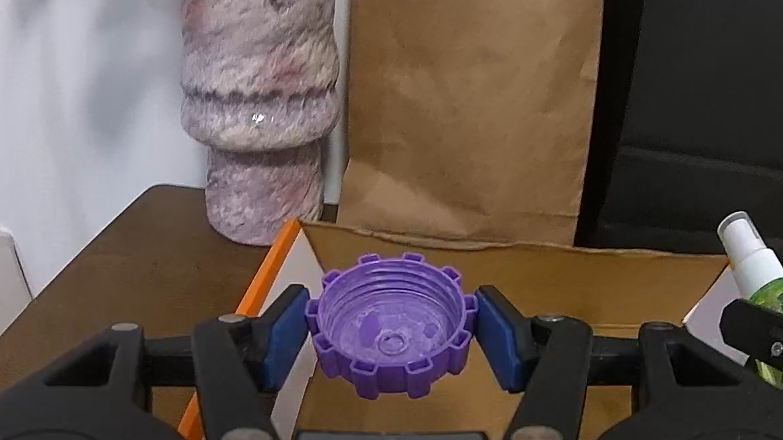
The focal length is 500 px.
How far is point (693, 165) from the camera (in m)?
0.334
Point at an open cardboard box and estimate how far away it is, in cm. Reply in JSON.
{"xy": [530, 283], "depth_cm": 32.9}
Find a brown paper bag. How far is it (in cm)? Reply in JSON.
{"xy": [473, 90], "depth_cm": 37.8}
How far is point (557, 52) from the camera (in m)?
0.359
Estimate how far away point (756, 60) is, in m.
0.297
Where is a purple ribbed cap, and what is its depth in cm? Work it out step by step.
Location: (390, 326)
Endpoints: (309, 328), (473, 325)
Apparent size = sqrt((473 - 309)^2 + (328 - 325)^2) = 164 px
Real size: about 4.6 cm
Depth = focal length * real size / apparent size = 500 * 4.6 / 164 = 14.0 cm
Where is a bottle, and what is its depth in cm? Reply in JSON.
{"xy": [772, 293], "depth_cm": 14.5}
